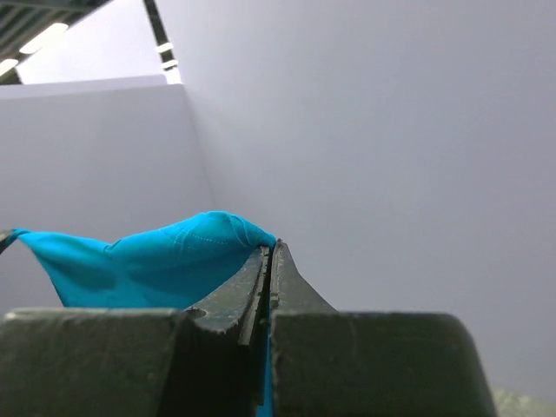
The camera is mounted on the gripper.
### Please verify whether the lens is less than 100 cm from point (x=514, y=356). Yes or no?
yes

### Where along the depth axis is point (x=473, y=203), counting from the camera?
Depth: 64.0 cm.

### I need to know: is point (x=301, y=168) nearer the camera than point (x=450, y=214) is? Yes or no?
no

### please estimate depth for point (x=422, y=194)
69.0 cm from the camera.

